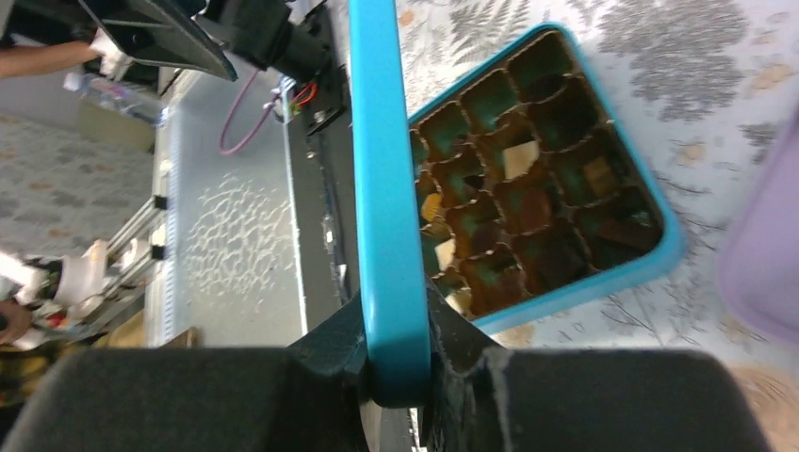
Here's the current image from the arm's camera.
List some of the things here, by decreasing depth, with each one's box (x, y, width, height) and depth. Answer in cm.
beige block: [434, 238, 21, 32]; 34.4 cm
beige block: [503, 141, 37, 39]; 31.6 cm
purple plastic tray: [716, 109, 83, 236]; 22.7 cm

